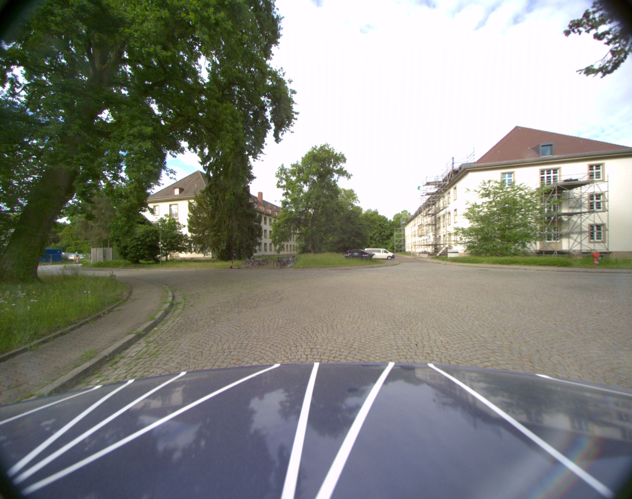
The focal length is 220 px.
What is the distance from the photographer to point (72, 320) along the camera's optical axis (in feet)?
16.5

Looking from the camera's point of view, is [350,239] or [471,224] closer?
[471,224]

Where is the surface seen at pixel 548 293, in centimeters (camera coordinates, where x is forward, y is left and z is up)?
(793, -828, -147)

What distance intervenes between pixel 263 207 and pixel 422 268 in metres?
49.2

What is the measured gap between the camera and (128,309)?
6.98 metres

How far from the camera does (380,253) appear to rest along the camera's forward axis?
38057mm

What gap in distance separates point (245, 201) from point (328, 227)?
1722cm

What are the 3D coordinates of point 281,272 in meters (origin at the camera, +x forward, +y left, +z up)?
(18.25, 2.91, -1.69)

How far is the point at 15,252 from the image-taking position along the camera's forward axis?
9.72m

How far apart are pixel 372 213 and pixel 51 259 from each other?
6545cm

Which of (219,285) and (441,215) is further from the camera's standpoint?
(441,215)

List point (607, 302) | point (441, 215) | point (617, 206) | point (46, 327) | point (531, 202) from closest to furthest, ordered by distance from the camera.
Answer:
point (46, 327) < point (607, 302) < point (531, 202) < point (617, 206) < point (441, 215)

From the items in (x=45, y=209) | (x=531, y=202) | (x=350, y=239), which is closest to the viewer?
(x=45, y=209)

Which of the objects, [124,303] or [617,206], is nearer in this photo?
[124,303]

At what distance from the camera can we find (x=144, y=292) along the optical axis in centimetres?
975

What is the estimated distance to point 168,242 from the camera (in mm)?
28763

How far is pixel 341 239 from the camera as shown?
59.6 meters

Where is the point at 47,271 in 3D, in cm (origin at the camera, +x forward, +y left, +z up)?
(1415, 1721, -123)

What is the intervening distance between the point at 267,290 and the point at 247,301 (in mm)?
2085

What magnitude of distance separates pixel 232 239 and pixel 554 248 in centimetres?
3881

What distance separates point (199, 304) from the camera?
766 cm

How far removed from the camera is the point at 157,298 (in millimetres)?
8380

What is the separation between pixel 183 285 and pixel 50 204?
625cm
